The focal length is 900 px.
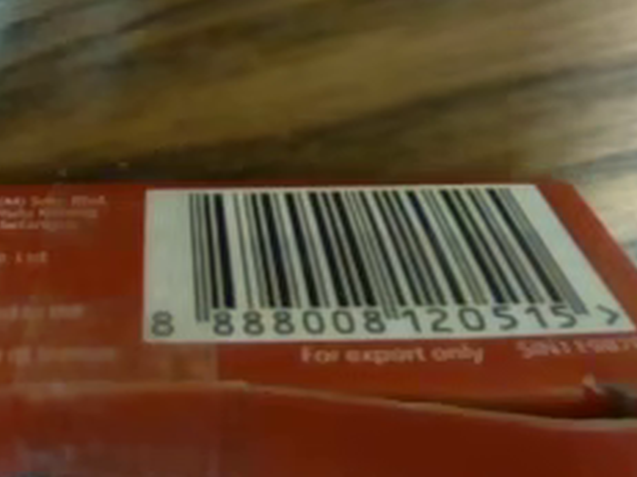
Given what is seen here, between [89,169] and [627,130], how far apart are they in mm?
45

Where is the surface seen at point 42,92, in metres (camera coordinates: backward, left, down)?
(-0.072, 0.023, -0.012)

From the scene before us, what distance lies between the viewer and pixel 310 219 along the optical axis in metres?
0.071

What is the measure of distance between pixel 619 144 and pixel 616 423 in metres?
0.032

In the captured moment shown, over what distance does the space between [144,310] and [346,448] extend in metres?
0.016

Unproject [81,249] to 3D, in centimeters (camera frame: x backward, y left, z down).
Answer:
(-6.5, 1.8, 0.1)

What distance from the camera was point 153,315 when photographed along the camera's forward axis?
0.059 meters

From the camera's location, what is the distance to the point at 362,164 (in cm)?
7.9

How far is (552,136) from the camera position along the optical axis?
0.080 meters

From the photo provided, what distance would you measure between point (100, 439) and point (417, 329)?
0.071ft

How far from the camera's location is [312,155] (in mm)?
78

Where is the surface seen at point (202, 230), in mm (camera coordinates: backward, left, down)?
(-68, 9, -1)

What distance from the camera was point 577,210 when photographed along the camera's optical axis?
0.075m

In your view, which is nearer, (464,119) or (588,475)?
(588,475)

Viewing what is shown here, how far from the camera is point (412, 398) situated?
5.5cm

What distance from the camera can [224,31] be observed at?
0.072 m

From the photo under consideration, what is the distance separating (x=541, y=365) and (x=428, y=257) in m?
0.013

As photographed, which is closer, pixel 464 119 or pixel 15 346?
pixel 15 346

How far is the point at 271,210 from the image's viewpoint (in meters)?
0.071
